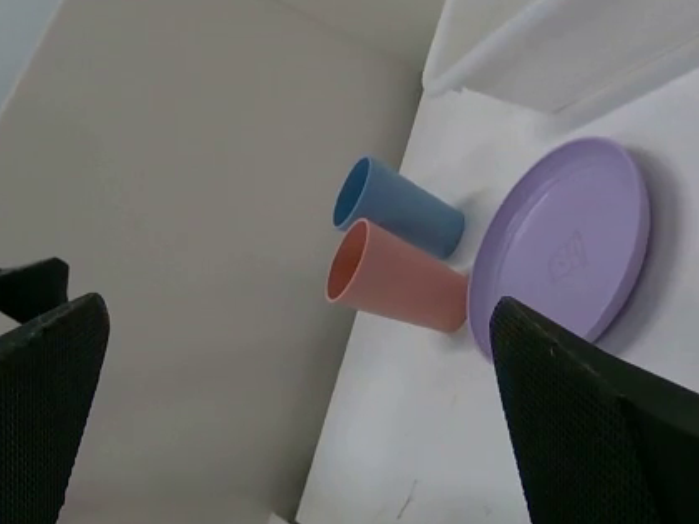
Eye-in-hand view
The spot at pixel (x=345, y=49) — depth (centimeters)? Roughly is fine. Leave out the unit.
106
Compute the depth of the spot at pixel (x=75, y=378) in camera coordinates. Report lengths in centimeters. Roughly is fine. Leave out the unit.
13
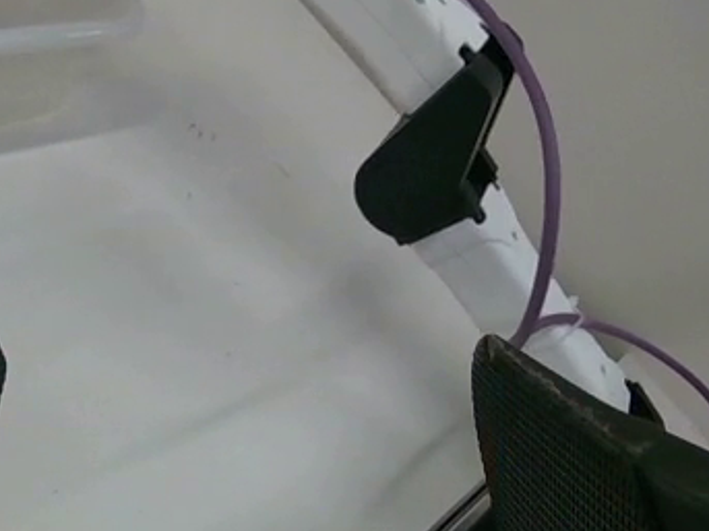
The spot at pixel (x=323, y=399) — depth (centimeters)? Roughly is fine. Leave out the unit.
64
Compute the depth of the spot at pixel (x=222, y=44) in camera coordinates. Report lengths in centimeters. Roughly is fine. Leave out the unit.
86
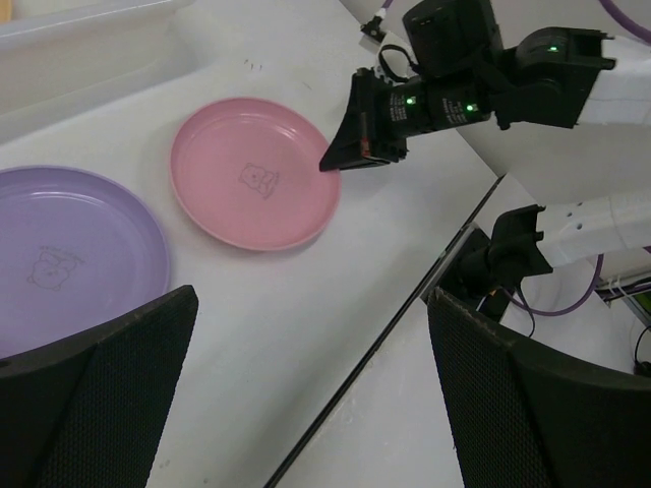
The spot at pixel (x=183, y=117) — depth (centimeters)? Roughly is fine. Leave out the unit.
50
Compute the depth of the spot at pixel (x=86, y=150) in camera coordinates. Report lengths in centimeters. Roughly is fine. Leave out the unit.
43
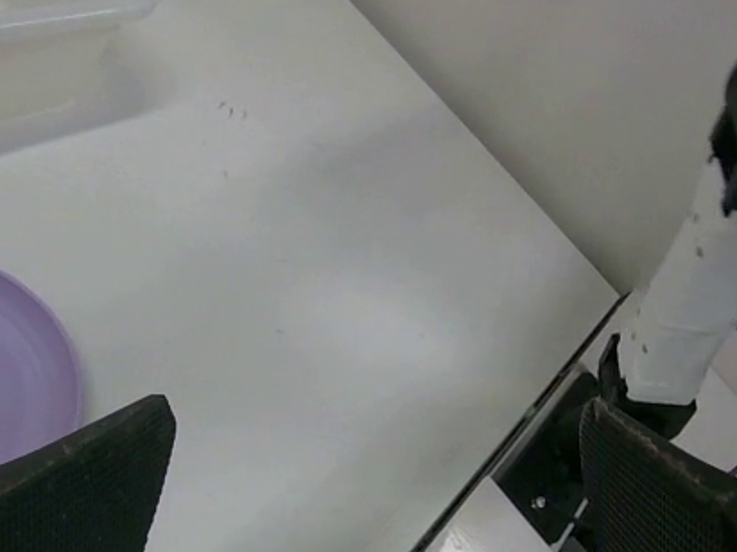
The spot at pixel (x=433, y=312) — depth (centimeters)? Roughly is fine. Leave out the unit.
66
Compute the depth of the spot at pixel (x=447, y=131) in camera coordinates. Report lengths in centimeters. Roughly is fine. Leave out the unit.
85
